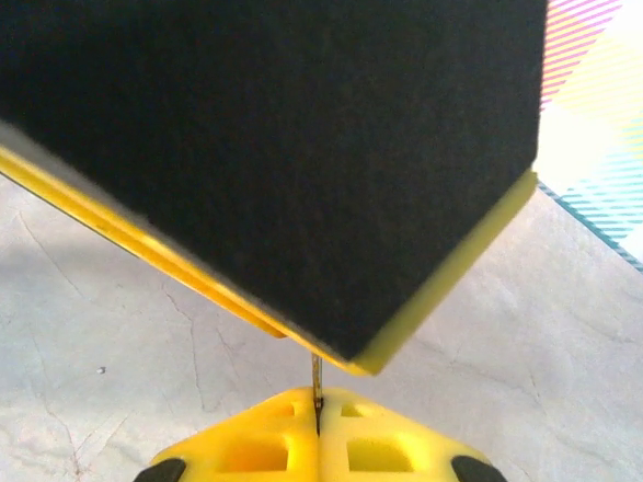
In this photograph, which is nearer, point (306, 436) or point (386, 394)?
point (306, 436)

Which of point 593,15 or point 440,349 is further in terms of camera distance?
point 593,15

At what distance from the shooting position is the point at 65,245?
29.2cm

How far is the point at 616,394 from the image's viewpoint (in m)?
0.345

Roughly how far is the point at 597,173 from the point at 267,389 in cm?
48.3

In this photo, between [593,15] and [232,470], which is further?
[593,15]

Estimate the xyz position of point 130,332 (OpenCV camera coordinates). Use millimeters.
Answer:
(-119, 57, 263)

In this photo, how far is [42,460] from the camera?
0.204 metres

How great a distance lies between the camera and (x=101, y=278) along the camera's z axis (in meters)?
0.282

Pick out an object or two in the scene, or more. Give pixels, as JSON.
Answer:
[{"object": "key", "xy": [318, 377]}]

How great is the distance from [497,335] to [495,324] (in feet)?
0.037

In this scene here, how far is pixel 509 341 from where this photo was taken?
13.85 inches

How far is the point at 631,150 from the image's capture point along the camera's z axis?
0.495 meters

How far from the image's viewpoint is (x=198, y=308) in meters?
0.289

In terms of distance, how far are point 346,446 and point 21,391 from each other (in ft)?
0.755

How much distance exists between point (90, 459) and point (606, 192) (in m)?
0.580

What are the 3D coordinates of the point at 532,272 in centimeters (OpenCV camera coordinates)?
(20.7, 3.1, 42.5)

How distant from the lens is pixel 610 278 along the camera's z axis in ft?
1.499
